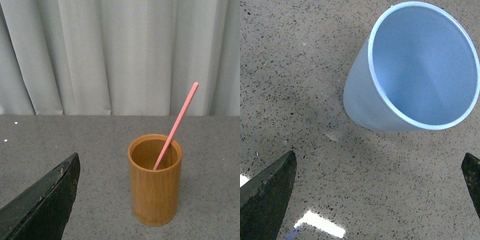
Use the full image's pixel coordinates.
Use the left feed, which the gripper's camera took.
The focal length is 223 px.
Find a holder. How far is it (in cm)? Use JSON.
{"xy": [154, 196], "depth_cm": 31.7}
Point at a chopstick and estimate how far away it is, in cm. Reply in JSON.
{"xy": [178, 120], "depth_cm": 33.4}
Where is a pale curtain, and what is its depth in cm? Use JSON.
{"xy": [81, 39], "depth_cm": 51.9}
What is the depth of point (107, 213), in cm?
37.8
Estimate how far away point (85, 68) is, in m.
0.561
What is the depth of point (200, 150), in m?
0.515
